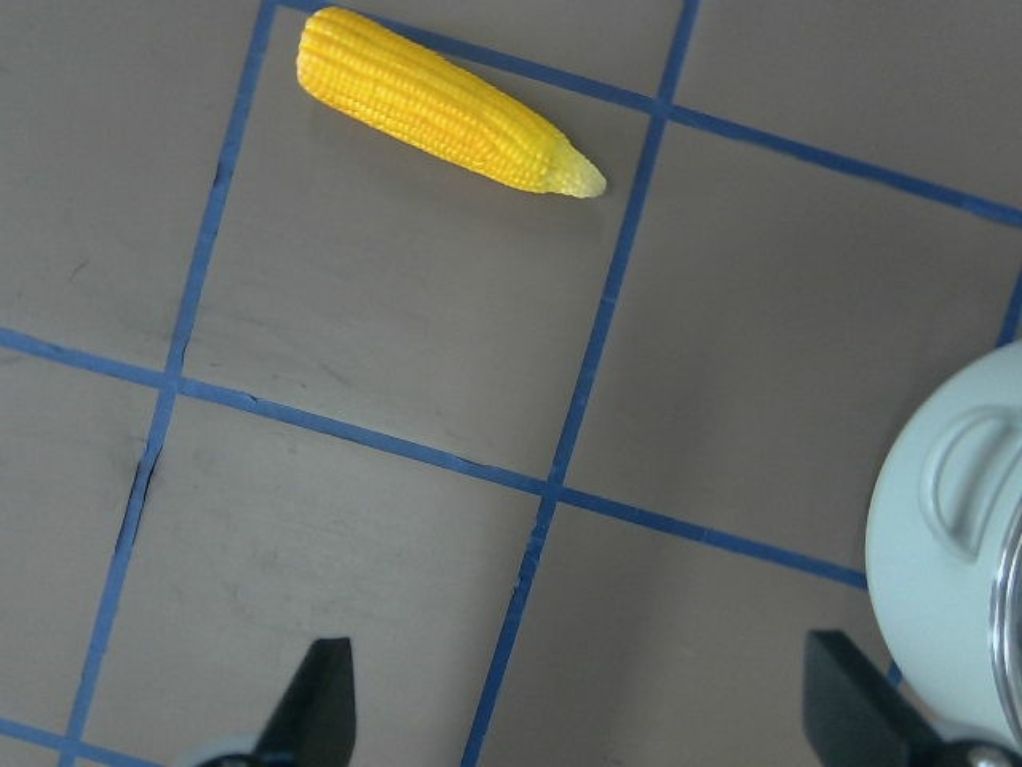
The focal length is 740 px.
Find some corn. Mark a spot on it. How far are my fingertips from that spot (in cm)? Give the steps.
Where the fingertips would meet: at (572, 651), depth ≈ 16.0 cm
Corn: at (360, 67), depth ≈ 39.2 cm
Forward = object depth - fingertip depth = 39.2 - 16.0 = 23.2 cm
Right of the fingertips ≈ -9.6 cm
Down from the fingertips ≈ -22.6 cm
Total distance = sqrt(forward^2 + right^2 + down^2) = sqrt(23.2^2 + (-9.6)^2 + (-22.6)^2) = 33.8 cm
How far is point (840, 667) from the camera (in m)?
0.129
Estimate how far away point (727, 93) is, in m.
0.439
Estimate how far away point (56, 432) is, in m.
0.444
